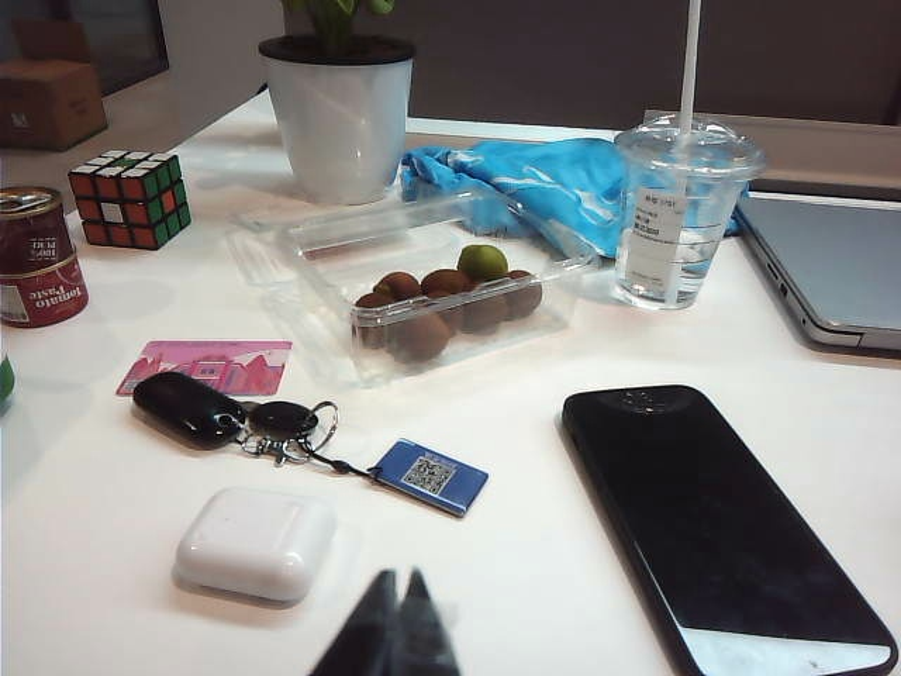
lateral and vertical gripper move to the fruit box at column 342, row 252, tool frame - left: 88 mm, down: 102 mm
